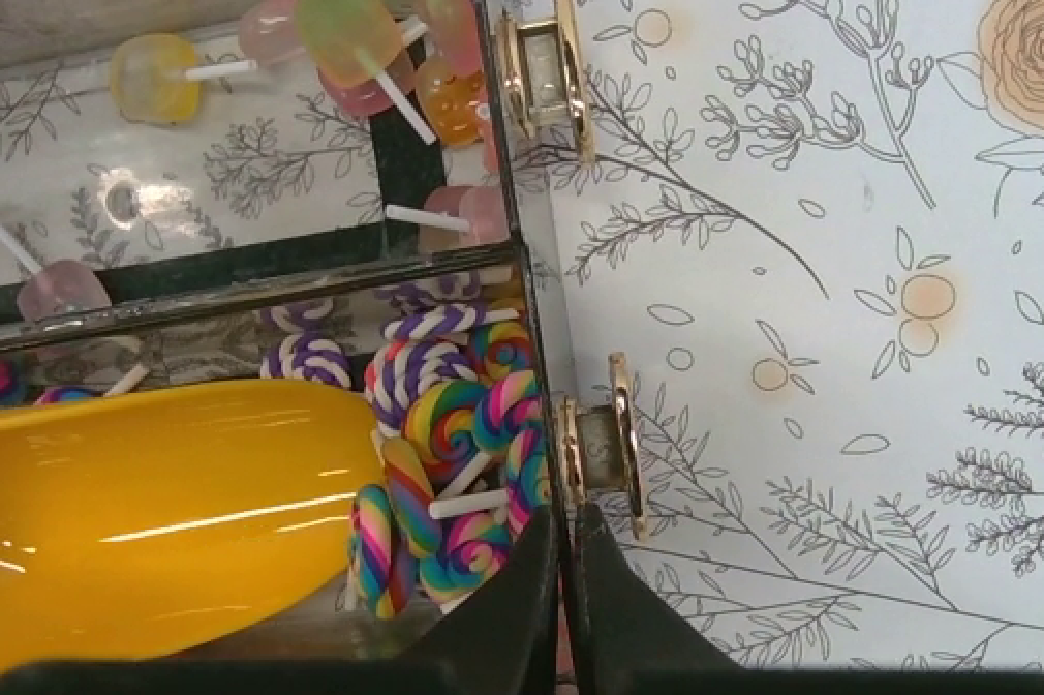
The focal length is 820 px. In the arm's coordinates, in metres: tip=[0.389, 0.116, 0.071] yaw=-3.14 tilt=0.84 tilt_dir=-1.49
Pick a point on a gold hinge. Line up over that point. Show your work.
Gold hinge: pixel (610, 441)
Going straight down, the gripper lands at: (592, 485)
Error right in the image: about 0.007 m
Error up in the image: about 0.015 m
Image right, in the arm's axes = (cos(yaw), sin(yaw)) = (cos(-3.14), sin(-3.14)) = (-1.000, -0.002)
Image up, in the arm's axes = (-sin(yaw), cos(yaw)) = (0.002, -1.000)
Move = error right * image right + error up * image up = 0.007 * (-1.000, -0.002) + 0.015 * (0.002, -1.000) = (-0.007, -0.015) m
Goal = tip + move = (0.389, 0.116) + (-0.007, -0.015) = (0.382, 0.101) m
Distance to move = sqrt((-0.007)^2 + (-0.015)^2) = 0.017 m
Lined up to begin with (within 0.02 m)? 0.017 < 0.02, so yes
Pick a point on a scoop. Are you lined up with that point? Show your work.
Scoop: pixel (120, 524)
Going straight down, the gripper lands at: (592, 485)
Error right in the image: about -0.101 m
Error up in the image: about -0.005 m
Image right, in the arm's axes = (cos(yaw), sin(yaw)) = (cos(-3.14), sin(-3.14)) = (-1.000, -0.002)
Image up, in the arm's axes = (-sin(yaw), cos(yaw)) = (0.002, -1.000)
Move = error right * image right + error up * image up = -0.101 * (-1.000, -0.002) + (-0.005) * (0.002, -1.000) = (0.101, 0.005) m
Goal = tip + move = (0.389, 0.116) + (0.101, 0.005) = (0.490, 0.121) m
Distance to move = sqrt(0.101^2 + 0.005^2) = 0.101 m
Lined up (within 0.02 m)? 0.101 >= 0.02, so no
